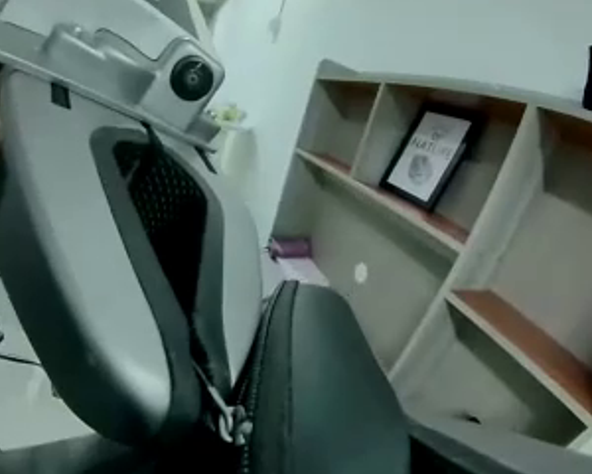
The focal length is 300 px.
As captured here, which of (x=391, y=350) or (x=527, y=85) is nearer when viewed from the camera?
(x=527, y=85)

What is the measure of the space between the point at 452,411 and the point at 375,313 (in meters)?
0.287

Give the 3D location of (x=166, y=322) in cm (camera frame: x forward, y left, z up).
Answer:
(6.4, 3.0, -2.0)

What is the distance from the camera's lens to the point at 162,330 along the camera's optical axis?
6.2 cm

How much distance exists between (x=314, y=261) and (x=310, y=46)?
35.13 inches

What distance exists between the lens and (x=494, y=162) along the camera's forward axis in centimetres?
46.5

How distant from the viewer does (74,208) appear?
0.065m

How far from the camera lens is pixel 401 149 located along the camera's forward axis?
62.4 centimetres

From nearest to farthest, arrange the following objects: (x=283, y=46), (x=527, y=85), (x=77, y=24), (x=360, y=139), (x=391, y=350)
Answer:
1. (x=77, y=24)
2. (x=527, y=85)
3. (x=391, y=350)
4. (x=360, y=139)
5. (x=283, y=46)

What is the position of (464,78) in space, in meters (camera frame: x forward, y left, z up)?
(0.525, -0.337, 0.327)

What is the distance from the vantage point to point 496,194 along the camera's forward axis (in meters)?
0.343

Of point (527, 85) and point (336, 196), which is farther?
point (336, 196)

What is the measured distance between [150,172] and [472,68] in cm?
64.8

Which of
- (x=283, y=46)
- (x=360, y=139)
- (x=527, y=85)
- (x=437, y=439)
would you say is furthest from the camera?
(x=283, y=46)

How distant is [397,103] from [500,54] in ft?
0.731

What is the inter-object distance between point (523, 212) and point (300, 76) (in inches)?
42.46

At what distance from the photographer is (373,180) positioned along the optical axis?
2.127ft

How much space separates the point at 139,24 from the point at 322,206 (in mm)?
853

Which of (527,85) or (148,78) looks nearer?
(148,78)

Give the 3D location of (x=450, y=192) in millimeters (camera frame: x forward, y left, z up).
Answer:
(541, -299, 90)

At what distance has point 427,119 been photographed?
58.6 cm

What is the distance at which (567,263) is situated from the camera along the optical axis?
344mm

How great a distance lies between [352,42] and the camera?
2.916 ft
